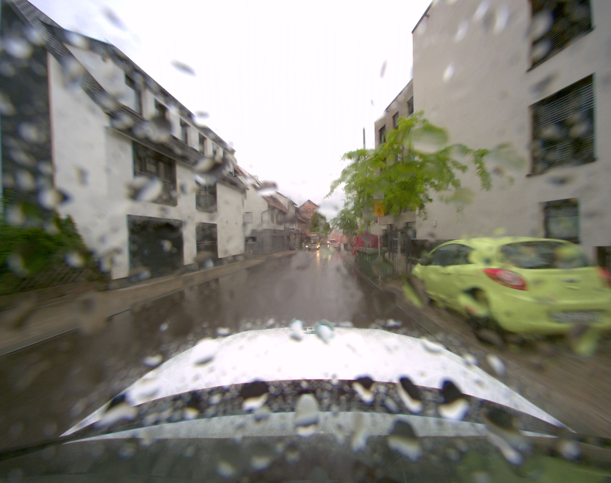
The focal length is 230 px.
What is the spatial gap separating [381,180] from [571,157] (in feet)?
18.0

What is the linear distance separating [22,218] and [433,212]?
15.3 m

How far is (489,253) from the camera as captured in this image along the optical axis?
3.42 meters

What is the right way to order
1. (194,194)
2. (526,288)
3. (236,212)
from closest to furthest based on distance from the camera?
(526,288) < (194,194) < (236,212)

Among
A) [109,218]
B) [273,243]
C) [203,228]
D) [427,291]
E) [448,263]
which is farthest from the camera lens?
[273,243]

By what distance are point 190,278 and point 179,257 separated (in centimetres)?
185

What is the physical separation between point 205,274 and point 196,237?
238 centimetres

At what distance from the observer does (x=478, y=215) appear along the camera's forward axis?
986 centimetres

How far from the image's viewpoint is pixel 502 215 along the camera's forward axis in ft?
28.9

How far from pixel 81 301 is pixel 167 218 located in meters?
4.67

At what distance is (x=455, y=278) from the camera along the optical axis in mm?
3920

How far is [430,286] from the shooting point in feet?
16.1

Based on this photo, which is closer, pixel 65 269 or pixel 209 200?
pixel 65 269

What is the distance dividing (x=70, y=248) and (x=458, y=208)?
41.7ft

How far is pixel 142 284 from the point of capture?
854 cm

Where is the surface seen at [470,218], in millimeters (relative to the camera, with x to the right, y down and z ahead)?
(7211, -977, 10242)

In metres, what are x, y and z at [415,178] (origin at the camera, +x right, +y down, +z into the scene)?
(3.34, -1.92, 7.24)

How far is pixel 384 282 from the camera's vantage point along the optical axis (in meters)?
7.80

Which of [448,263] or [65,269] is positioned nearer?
[448,263]

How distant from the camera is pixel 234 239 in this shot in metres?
17.3

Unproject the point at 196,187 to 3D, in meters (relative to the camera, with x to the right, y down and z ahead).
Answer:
(-6.42, -2.95, 12.92)

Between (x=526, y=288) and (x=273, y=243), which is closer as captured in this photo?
(x=526, y=288)

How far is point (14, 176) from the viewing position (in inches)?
309
